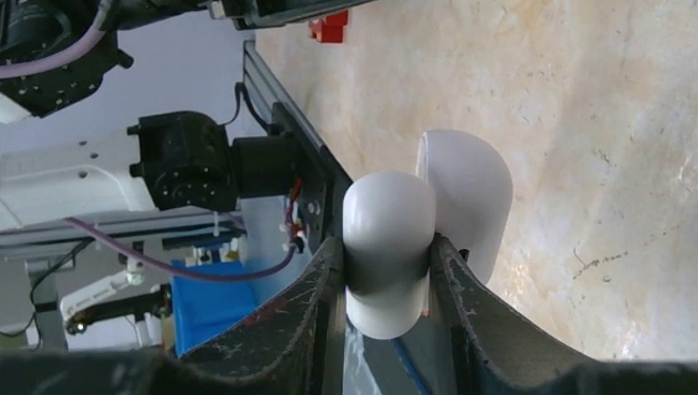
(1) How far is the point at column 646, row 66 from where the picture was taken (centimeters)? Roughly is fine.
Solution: 17 centimeters
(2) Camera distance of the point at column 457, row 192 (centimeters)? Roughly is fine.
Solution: 14 centimeters
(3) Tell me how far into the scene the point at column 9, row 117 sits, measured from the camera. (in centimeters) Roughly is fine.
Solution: 39 centimeters
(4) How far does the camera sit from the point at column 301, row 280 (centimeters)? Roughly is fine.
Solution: 11 centimeters
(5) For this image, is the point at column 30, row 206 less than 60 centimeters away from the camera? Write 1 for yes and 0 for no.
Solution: 1
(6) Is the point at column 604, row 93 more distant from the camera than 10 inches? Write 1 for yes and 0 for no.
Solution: 0
